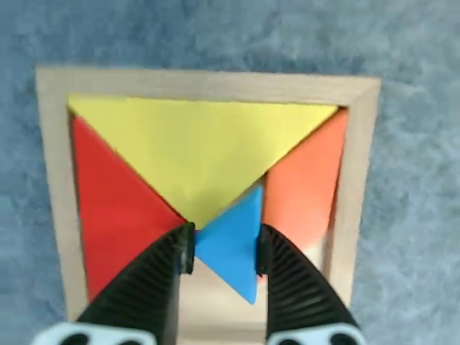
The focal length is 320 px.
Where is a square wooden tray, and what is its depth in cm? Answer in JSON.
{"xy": [209, 85], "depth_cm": 11.3}
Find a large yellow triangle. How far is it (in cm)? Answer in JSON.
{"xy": [202, 151], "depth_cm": 11.9}
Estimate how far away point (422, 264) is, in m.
0.135
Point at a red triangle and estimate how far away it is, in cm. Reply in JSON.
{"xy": [118, 208], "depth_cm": 12.6}
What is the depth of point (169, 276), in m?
0.093
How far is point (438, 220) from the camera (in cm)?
13.0
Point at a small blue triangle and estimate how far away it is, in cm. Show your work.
Position in the image: (230, 267)
Edges: (196, 240), (257, 245)
Size in pixels = √((257 − 196)² + (245 − 240)²) = 61 px
True size ≈ 2.2 cm
Depth = focal length × true size / size in pixels = 320 × 2.2 / 61 = 11.5 cm
